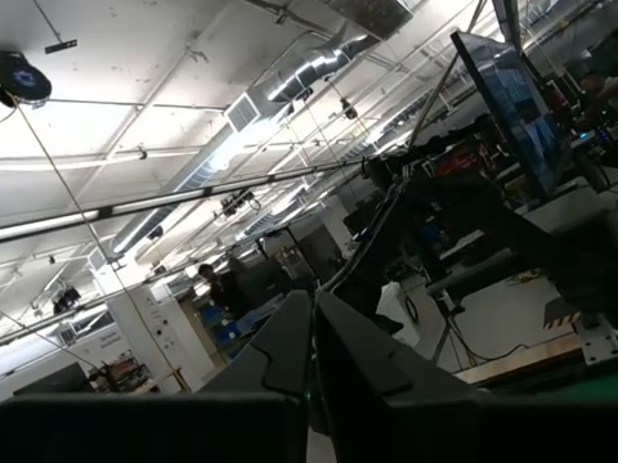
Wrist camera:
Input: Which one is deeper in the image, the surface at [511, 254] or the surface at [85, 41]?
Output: the surface at [85, 41]
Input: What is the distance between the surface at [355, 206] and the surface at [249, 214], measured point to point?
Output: ~1.35 m
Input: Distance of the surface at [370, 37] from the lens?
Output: ~3.87 m
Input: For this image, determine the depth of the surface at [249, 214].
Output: ~5.31 m
